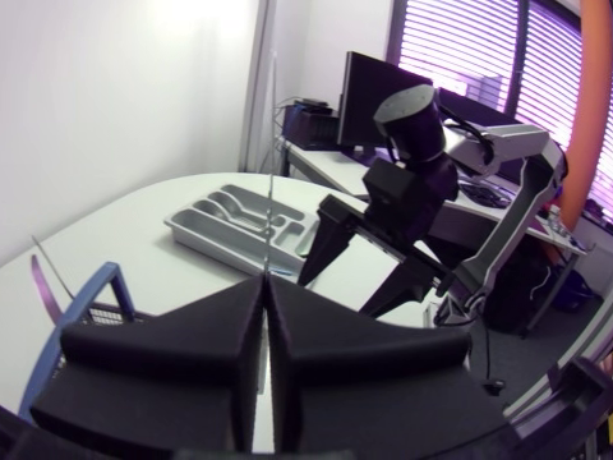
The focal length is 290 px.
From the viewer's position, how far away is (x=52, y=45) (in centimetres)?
34.2

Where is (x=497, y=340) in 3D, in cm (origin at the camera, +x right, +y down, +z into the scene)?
(127.2, 73.3, 149.8)

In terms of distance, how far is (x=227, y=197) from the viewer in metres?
0.773

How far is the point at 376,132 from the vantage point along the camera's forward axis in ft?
4.588

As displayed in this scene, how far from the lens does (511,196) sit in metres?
1.684

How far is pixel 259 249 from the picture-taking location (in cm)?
64.6

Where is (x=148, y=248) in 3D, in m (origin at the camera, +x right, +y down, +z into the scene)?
(-0.358, 0.048, 0.592)

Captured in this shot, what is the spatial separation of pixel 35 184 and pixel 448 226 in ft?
8.173

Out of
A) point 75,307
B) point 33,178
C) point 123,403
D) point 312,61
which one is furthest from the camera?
point 312,61

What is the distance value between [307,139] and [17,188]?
1288 mm

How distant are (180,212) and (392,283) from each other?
22.09 inches

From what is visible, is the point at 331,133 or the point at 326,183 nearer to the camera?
the point at 326,183

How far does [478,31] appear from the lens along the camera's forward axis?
5.609ft

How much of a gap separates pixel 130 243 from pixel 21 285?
0.958 ft

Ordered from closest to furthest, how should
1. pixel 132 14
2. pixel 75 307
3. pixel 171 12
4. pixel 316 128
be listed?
pixel 75 307
pixel 132 14
pixel 171 12
pixel 316 128

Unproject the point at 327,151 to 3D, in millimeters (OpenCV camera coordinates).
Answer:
(123, -431, 1561)

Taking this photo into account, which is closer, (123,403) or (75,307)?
(123,403)

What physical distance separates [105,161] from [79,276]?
0.368 metres

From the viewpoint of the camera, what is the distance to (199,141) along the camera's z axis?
42.50 inches

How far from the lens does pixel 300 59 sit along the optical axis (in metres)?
1.906

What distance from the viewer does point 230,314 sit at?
0.061 m

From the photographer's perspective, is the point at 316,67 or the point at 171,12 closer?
the point at 171,12

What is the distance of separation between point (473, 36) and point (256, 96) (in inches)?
84.45
